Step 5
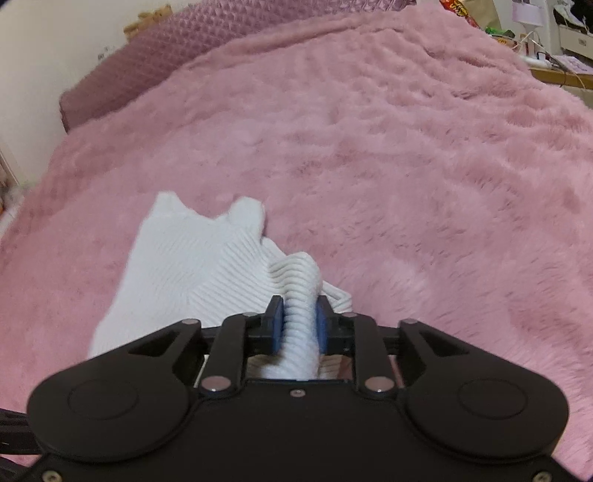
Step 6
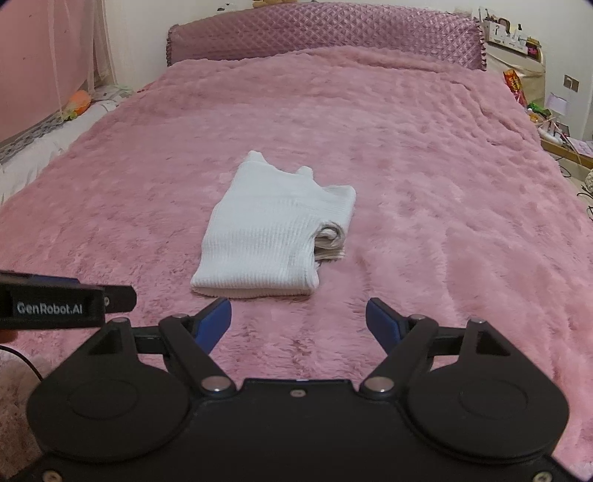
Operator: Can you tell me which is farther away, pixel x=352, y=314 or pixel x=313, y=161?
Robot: pixel x=313, y=161
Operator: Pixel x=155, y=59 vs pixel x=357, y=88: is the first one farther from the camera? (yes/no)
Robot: Yes.
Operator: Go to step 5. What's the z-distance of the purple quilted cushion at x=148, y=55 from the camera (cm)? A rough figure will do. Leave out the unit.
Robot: 100
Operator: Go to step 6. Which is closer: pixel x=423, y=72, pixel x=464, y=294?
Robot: pixel x=464, y=294
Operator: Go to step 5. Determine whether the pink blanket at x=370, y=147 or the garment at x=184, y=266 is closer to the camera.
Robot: garment
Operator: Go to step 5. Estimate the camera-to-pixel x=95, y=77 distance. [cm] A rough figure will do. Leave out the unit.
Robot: 106
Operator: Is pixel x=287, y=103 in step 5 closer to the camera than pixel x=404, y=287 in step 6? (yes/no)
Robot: No.
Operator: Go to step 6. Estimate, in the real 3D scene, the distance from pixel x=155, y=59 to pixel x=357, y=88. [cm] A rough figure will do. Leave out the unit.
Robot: 144
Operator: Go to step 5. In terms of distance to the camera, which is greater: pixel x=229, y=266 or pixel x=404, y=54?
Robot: pixel x=404, y=54
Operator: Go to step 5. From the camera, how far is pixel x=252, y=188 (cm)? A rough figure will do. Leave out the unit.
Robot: 32
